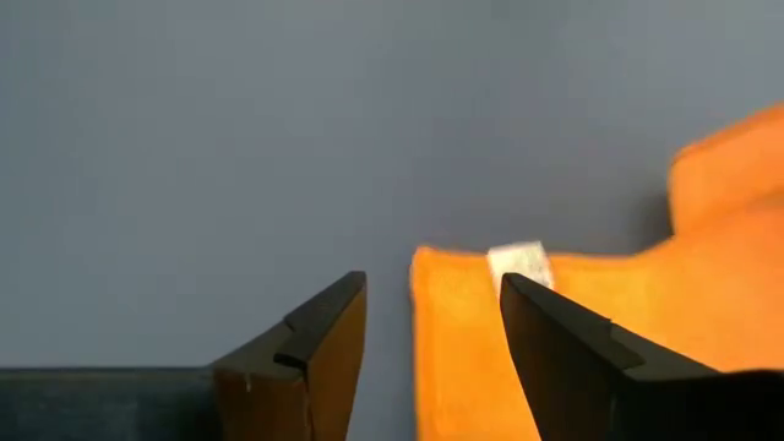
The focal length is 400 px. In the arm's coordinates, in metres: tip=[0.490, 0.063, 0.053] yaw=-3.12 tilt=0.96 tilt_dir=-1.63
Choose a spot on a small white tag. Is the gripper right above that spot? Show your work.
Small white tag: pixel (521, 260)
Going straight down, the gripper lands at: (407, 343)
Gap right in the image ≈ 0.046 m
Gap up in the image ≈ 0.032 m
Image right, in the arm's axes = (cos(yaw), sin(yaw)) = (cos(-3.12), sin(-3.12)) = (-1.000, -0.022)
Image up, in the arm's axes = (-sin(yaw), cos(yaw)) = (0.022, -1.000)
Move = gap right × image right + gap up × image up = 0.046 × (-1.000, -0.022) + 0.032 × (0.022, -1.000) = (-0.045, -0.033) m
New position = tip + move = (0.490, 0.063) + (-0.045, -0.033) = (0.445, 0.030) m
Distance to move = √((-0.045)² + (-0.033)²) = 0.056 m
Lined up (within 0.02 m)? 0.056 ≥ 0.02, so no
